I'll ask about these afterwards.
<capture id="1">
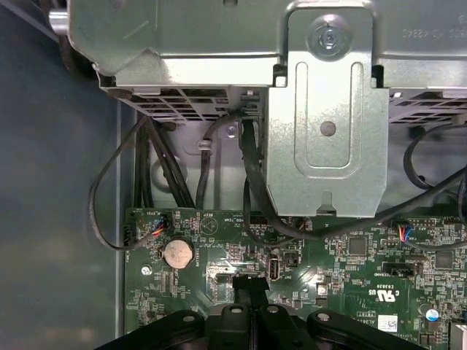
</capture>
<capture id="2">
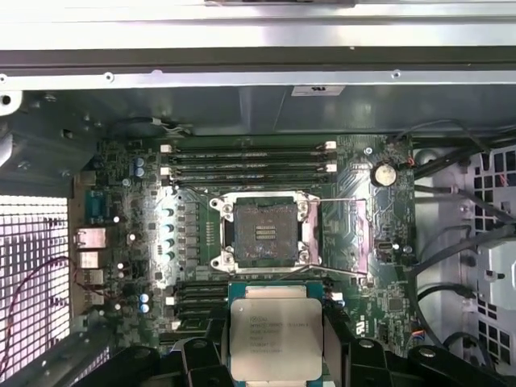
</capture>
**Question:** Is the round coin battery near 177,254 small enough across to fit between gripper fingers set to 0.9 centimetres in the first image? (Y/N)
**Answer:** N

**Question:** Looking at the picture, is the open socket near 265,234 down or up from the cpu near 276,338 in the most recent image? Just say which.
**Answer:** up

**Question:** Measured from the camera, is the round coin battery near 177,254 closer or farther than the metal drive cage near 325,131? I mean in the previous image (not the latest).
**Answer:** farther

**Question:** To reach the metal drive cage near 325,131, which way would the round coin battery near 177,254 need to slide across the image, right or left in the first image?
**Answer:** right

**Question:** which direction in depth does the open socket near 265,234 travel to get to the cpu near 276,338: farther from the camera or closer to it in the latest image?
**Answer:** closer

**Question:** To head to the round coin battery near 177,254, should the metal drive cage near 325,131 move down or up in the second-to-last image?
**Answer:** down

